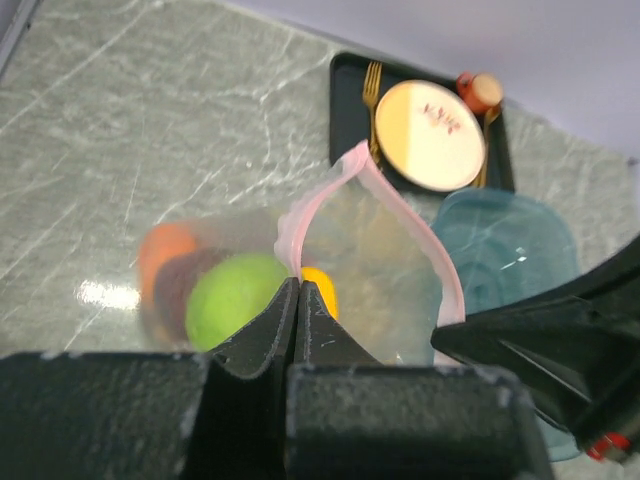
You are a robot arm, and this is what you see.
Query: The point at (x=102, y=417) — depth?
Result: It's 3.0 centimetres away.
